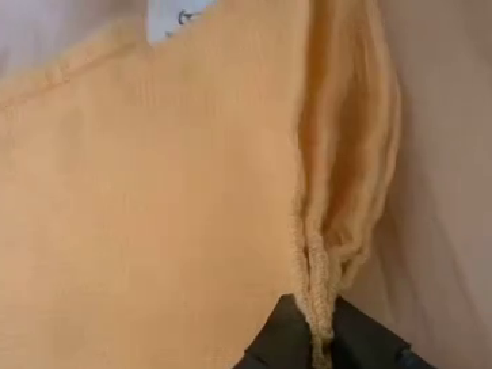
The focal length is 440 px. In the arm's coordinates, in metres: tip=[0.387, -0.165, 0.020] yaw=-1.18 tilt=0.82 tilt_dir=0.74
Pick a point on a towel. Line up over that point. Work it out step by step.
Towel: pixel (316, 289)
Where the gripper would land: (339, 346)
Gap right in the image ≈ 0.003 m
Gap up in the image ≈ 0.007 m
Image right, in the arm's axes = (cos(yaw), sin(yaw)) = (cos(-1.18), sin(-1.18)) = (0.381, -0.925)
Image up, in the arm's axes = (-sin(yaw), cos(yaw)) = (0.925, 0.381)
Move = gap right * image right + gap up * image up = 0.003 * (0.381, -0.925) + 0.007 * (0.925, 0.381) = (0.008, 0.000) m
New position = tip + move = (0.387, -0.165) + (0.008, 0.000) = (0.395, -0.165) m
Length of the move = sqrt(0.008^2 + 0.000^2) = 0.008 m
Lined up before the move (within 0.02 m)? 0.008 < 0.02, so yes
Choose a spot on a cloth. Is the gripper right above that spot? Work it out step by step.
Cloth: pixel (317, 330)
Where the gripper would land: (339, 346)
Gap right in the image ≈ 0.007 m (as if seen from straight overhead; perspective puts the point's pixel left of the landing spot)
Gap up in the image ≈ -0.006 m (as if seen from straight overhead; perspective puts the point's pixel above the landing spot)
Image right, in the arm's axes = (cos(yaw), sin(yaw)) = (cos(-1.18), sin(-1.18)) = (0.381, -0.925)
Image up, in the arm's axes = (-sin(yaw), cos(yaw)) = (0.925, 0.381)
Move = gap right * image right + gap up * image up = 0.007 * (0.381, -0.925) + (-0.006) * (0.925, 0.381) = (-0.003, -0.009) m
New position = tip + move = (0.387, -0.165) + (-0.003, -0.009) = (0.384, -0.174) m
Length of the move = sqrt((-0.003)^2 + (-0.009)^2) = 0.009 m
Lined up (within 0.02 m)? 0.009 < 0.02, so yes
